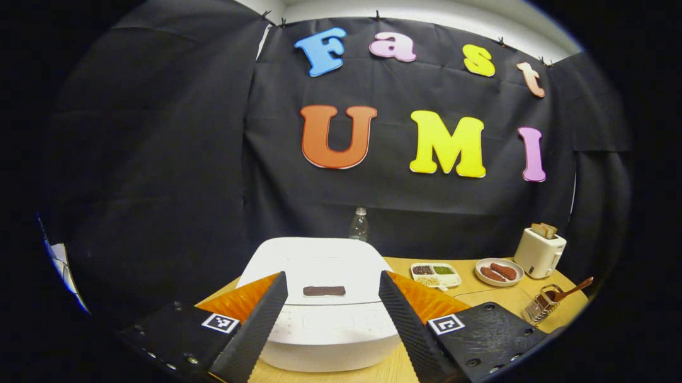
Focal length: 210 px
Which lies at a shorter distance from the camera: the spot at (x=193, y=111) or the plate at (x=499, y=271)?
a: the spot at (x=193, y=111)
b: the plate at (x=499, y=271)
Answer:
b
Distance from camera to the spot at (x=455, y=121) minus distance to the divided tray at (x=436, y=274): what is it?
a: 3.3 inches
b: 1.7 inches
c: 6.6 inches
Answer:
c
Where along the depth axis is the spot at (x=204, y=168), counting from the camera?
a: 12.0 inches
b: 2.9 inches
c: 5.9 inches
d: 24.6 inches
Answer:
d
